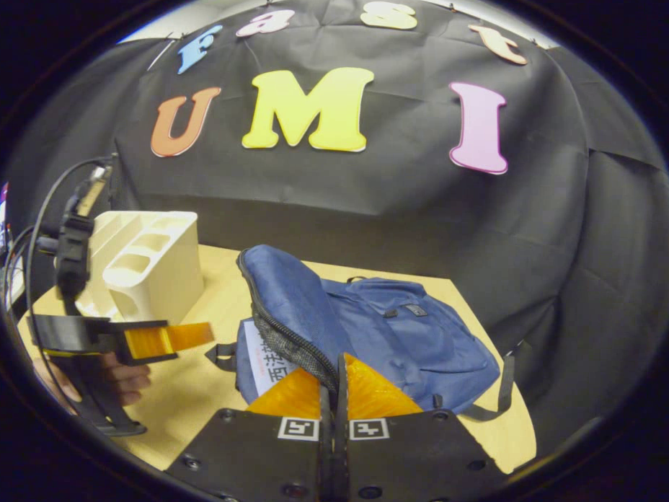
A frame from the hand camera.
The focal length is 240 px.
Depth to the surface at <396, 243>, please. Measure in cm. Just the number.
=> 65.6
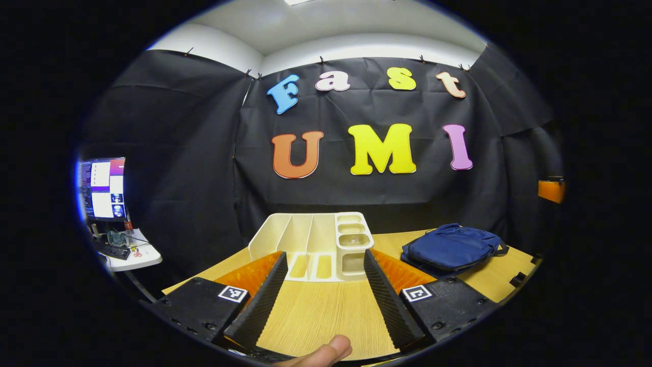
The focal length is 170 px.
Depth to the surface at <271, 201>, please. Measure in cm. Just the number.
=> 87.0
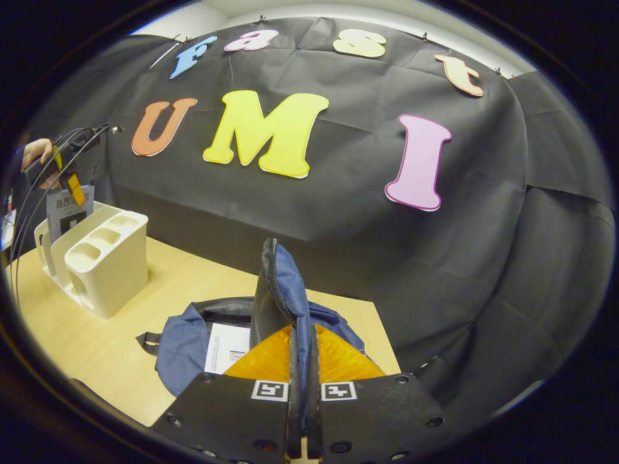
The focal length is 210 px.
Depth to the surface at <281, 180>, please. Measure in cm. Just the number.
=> 59.6
